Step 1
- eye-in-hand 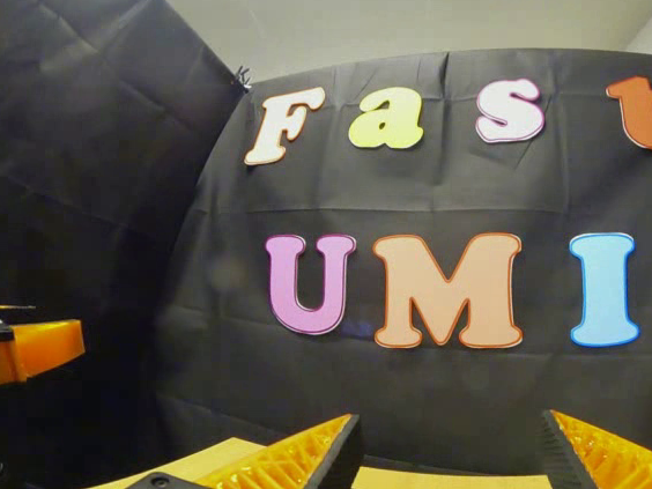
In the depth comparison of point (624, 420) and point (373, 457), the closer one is point (624, 420).
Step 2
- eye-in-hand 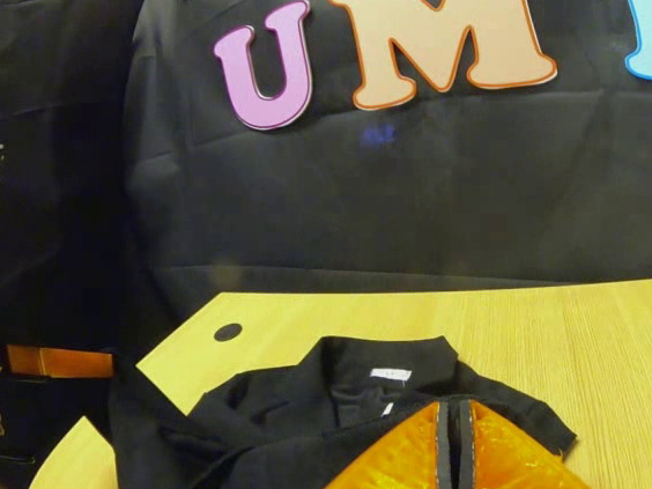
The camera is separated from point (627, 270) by 50.6 centimetres.
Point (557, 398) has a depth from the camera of 29.3 centimetres.
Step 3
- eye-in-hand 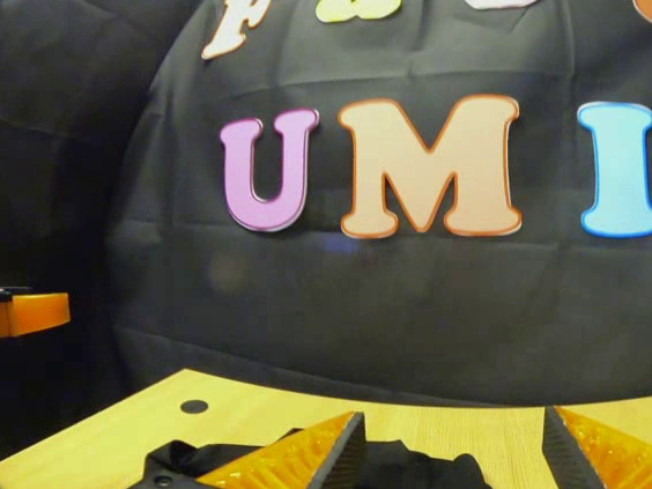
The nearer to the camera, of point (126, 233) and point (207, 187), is point (207, 187).
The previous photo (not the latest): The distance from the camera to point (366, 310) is 58.6 centimetres.
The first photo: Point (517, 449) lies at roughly 67.2 centimetres from the camera.
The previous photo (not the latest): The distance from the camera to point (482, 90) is 54.9 centimetres.
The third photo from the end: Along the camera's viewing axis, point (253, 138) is 130.2 centimetres out.
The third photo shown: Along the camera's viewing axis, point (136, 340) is 107.0 centimetres out.
